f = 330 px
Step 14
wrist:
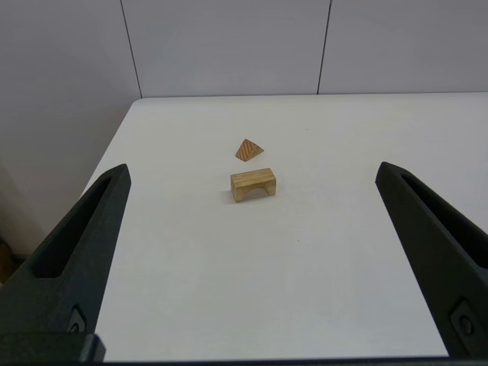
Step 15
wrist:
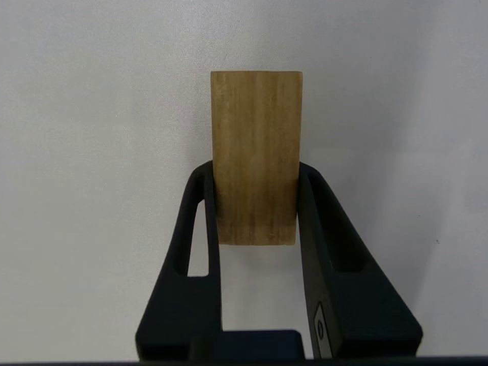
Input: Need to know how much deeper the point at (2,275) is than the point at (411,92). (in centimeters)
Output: 2.6 centimeters
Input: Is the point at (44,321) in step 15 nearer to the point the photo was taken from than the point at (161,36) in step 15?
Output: no
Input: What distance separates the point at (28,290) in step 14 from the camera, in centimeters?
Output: 6.8 centimeters
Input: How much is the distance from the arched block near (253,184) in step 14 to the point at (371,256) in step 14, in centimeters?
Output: 17.7 centimeters
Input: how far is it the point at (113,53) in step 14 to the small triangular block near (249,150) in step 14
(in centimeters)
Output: 38.5 centimeters
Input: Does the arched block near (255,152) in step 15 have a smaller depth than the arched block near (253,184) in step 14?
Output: yes
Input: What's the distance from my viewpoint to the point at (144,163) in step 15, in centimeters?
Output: 12.7 centimeters
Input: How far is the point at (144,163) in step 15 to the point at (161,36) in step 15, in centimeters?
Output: 4.7 centimeters
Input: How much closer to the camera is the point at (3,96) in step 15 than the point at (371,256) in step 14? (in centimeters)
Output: 27.7 centimeters
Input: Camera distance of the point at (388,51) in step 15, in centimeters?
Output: 11.4 centimeters
